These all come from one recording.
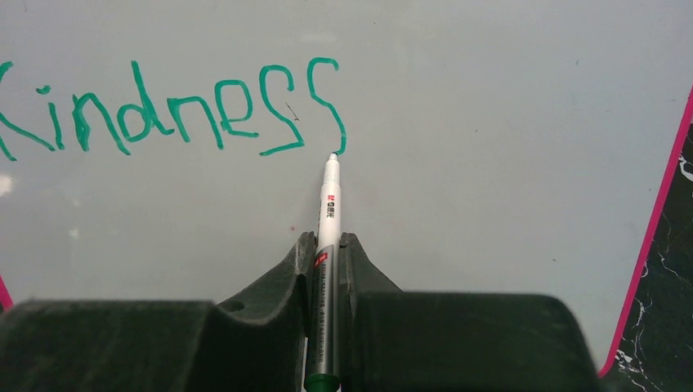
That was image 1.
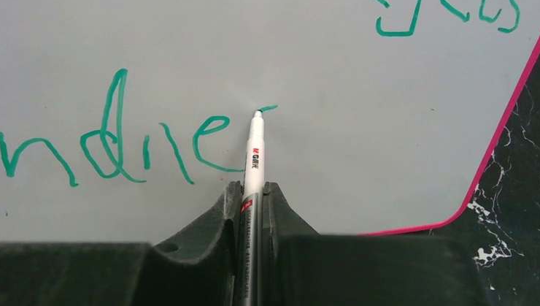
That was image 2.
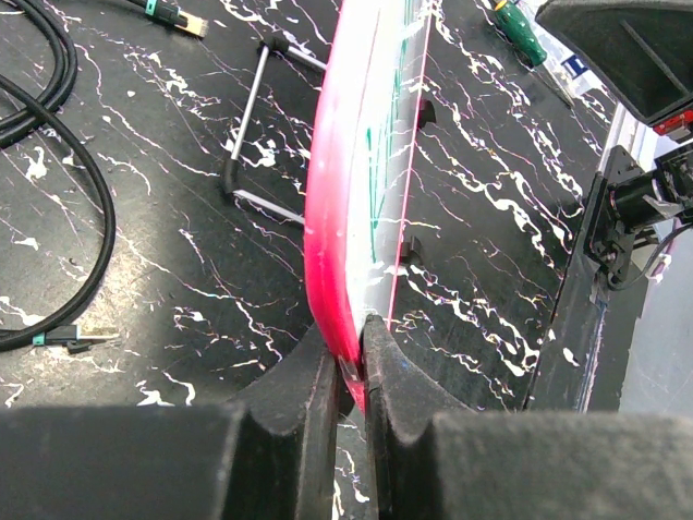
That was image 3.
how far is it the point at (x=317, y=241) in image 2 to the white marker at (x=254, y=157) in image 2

About 0.126 m

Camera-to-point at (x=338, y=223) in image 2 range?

About 0.266 m

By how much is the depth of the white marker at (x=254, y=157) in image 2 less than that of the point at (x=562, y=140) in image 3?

0.418 m

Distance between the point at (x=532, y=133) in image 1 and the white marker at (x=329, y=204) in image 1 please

About 0.130 m

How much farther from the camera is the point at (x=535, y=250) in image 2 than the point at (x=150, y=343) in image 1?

0.285 m

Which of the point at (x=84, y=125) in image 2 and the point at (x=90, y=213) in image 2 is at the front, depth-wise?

The point at (x=84, y=125) in image 2

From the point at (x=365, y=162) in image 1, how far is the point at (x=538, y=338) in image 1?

About 0.172 m

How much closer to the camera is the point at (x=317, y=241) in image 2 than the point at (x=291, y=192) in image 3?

0.332 m

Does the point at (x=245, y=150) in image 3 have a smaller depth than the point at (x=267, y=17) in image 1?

Nope

